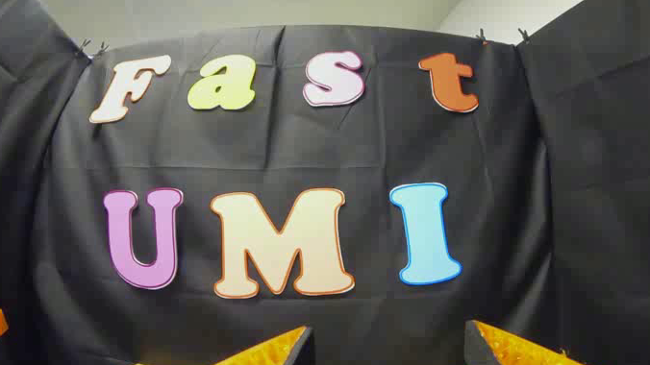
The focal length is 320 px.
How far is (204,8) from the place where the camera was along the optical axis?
5.324 ft

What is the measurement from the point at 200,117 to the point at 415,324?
31.47 inches

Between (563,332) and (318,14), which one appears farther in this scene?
(318,14)

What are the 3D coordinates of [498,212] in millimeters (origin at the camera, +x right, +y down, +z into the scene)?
(467, 93, 734)

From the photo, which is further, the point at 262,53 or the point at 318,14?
the point at 318,14

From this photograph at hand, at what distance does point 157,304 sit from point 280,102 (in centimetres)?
67.5

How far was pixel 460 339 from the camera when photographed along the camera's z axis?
2.217 feet

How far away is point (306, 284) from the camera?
2.240ft

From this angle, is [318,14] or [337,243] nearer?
[337,243]

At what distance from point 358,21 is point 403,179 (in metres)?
1.683

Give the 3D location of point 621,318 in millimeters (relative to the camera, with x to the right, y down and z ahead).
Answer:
(768, 425, 450)

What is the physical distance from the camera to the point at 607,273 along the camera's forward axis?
54.0cm

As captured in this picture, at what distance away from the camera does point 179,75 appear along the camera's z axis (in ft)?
2.362

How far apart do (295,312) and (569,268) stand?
0.807m

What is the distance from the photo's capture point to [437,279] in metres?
0.696

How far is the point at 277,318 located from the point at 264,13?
2001 millimetres

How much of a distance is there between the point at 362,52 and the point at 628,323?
117.3 cm

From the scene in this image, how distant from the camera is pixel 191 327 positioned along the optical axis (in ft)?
2.139

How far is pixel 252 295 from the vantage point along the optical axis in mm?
680

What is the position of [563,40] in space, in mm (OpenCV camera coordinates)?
(752, -558, 684)

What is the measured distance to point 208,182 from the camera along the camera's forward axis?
708mm
